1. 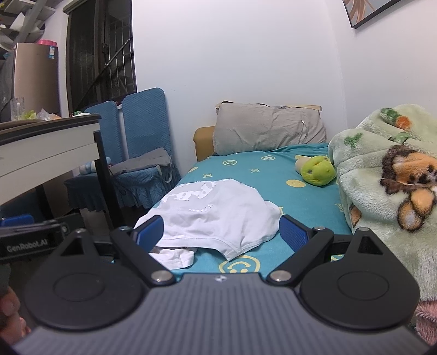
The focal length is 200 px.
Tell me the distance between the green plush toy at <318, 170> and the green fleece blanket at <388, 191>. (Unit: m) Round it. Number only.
0.4

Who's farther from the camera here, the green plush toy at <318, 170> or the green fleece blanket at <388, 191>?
green plush toy

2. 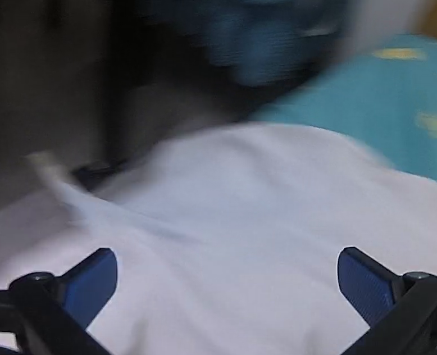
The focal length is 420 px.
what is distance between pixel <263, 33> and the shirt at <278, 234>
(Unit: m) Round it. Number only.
0.6

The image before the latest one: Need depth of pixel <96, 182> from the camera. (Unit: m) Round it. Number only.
1.1

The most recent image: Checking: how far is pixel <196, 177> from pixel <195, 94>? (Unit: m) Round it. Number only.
0.7

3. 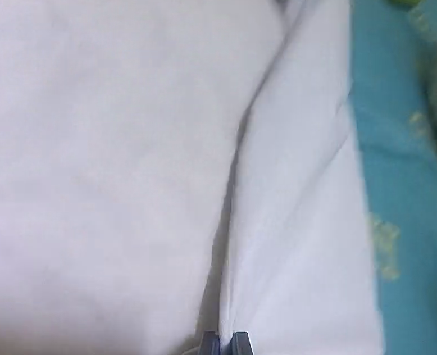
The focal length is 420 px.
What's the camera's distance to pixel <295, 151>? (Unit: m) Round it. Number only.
0.2

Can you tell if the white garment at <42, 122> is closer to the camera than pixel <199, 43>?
Yes.

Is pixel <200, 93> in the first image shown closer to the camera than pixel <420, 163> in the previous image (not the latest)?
No.

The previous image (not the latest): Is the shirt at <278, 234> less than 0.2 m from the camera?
No.

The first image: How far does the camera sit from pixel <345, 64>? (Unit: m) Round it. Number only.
1.1

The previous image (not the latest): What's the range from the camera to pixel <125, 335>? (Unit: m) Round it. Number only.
0.2

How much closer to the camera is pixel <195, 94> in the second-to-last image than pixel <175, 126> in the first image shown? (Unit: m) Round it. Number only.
0.4

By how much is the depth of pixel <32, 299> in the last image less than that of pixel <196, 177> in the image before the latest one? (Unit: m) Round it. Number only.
0.2

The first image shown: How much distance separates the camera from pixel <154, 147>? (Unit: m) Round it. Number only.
1.4

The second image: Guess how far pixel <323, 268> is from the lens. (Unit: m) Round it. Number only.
0.3

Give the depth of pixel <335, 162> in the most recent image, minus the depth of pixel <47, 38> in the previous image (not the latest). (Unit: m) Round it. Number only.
-0.9

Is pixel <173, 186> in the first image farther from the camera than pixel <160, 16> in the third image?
Yes.

